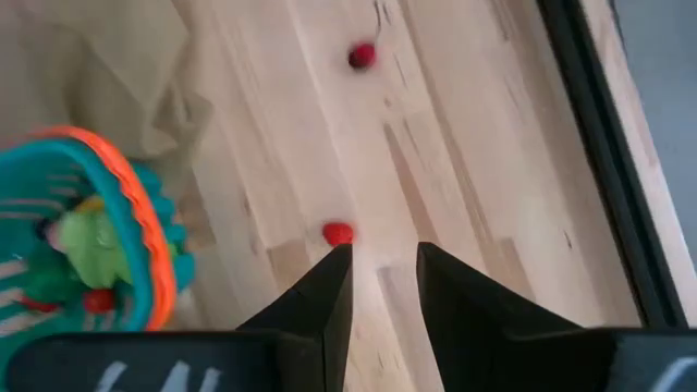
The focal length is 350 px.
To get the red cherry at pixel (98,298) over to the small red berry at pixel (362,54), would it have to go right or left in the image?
right
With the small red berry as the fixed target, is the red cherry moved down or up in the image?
up
